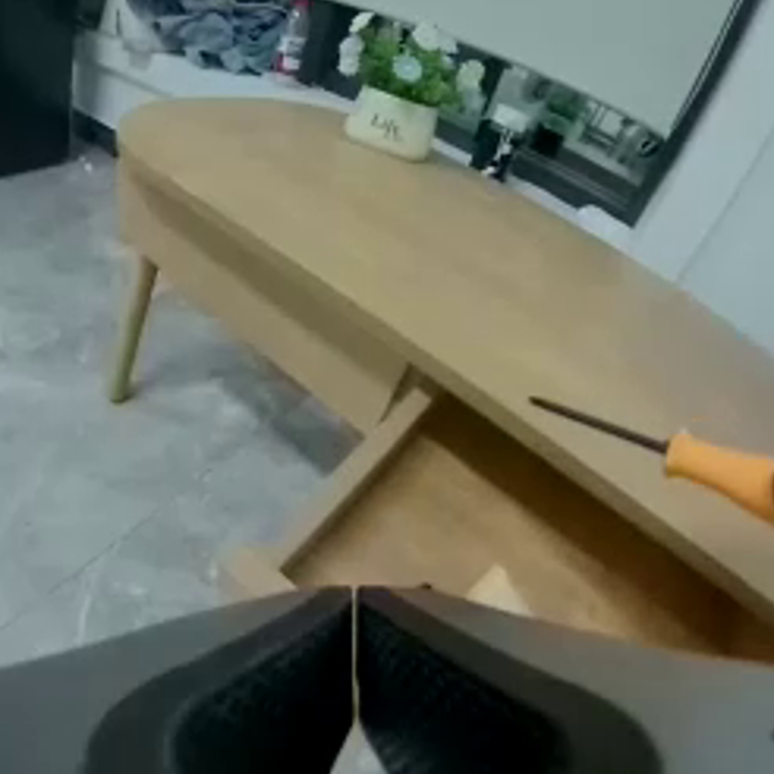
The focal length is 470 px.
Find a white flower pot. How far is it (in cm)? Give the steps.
Location: (391, 124)
Opposite edges: (353, 112), (431, 138)
Apparent size = sqrt((431 - 353)^2 + (138 - 112)^2) = 82 px
Physical size ≈ 11.3 cm
Distance = focal length * physical size / apparent size = 470 * 11.3 / 82 = 64.8 cm
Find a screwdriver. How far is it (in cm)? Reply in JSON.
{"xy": [740, 476], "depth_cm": 14.8}
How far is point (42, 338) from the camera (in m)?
0.793
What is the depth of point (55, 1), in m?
1.001
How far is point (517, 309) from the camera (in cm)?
38.3
